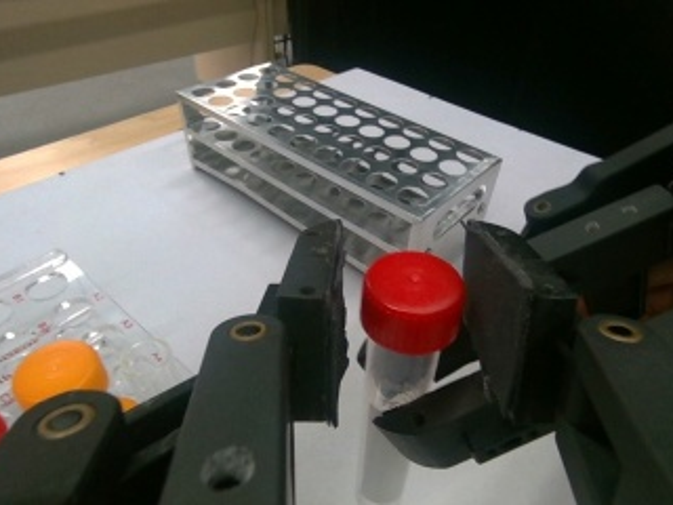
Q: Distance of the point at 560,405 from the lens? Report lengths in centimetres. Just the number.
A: 7.2
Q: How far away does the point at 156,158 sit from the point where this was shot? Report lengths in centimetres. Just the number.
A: 43.6
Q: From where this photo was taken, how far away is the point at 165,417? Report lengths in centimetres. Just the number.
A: 7.0
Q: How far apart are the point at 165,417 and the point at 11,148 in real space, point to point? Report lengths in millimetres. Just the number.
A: 2158
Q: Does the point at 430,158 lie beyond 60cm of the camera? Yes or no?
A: No.
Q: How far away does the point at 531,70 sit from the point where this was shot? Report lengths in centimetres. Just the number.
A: 101.4
